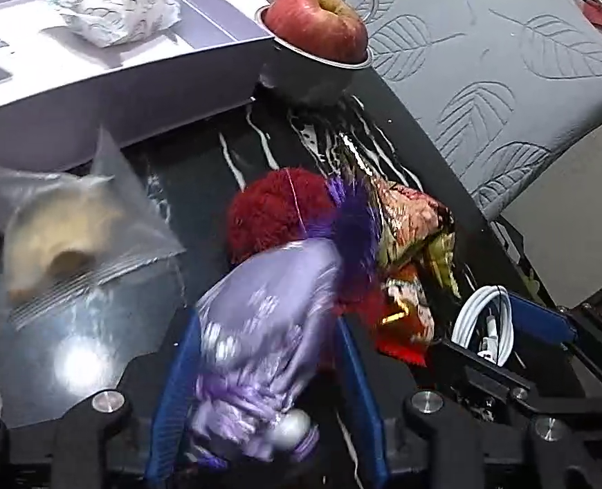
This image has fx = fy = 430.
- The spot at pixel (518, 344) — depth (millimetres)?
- approx. 275 mm
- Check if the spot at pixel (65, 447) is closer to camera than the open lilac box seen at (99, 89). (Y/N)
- Y
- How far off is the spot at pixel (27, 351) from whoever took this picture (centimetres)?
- approx. 15.1 cm
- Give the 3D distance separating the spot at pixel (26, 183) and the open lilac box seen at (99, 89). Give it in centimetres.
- approx. 6.3 cm
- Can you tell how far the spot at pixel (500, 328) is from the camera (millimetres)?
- approx. 223 mm
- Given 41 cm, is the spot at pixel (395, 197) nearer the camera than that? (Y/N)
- Y
